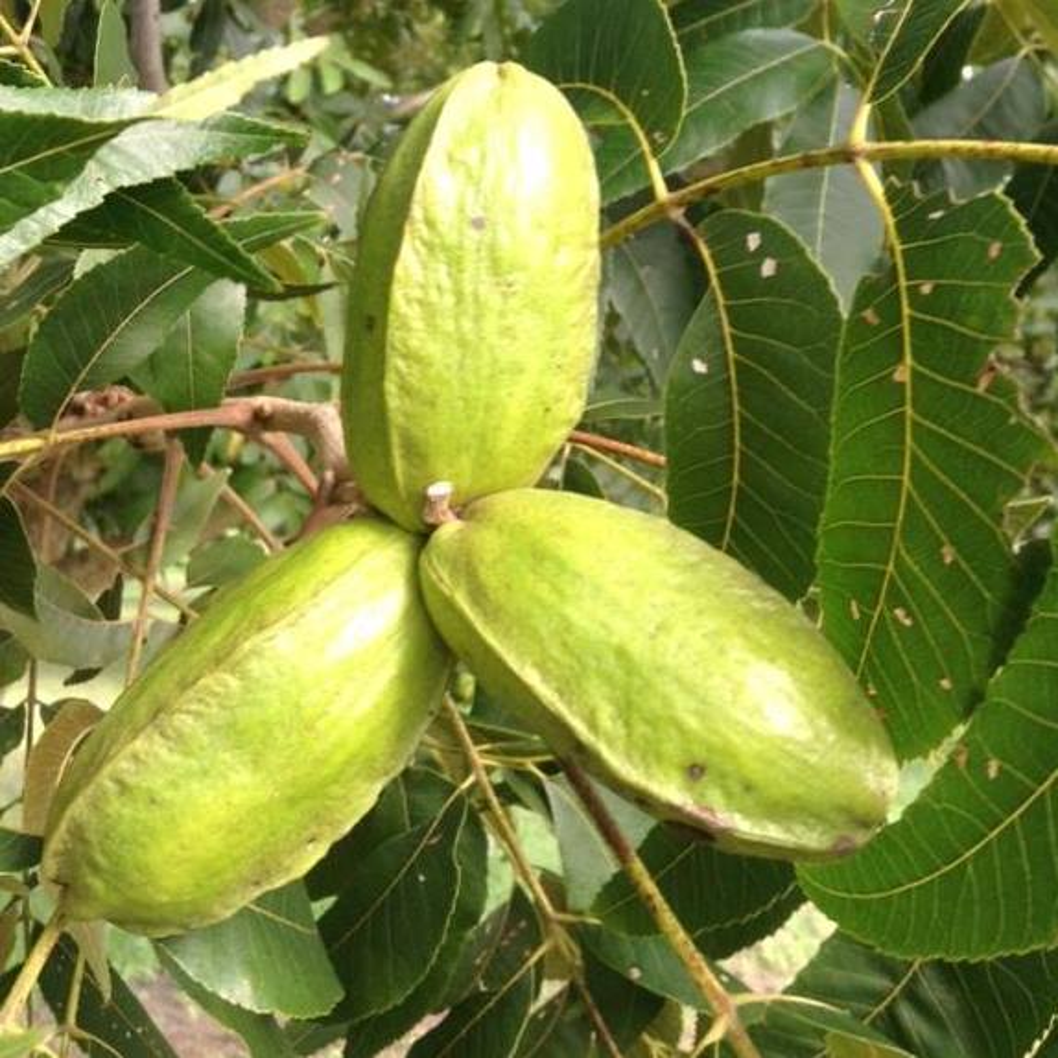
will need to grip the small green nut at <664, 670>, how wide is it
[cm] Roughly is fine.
2

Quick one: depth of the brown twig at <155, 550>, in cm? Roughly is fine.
28

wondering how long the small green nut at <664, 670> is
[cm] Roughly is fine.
5

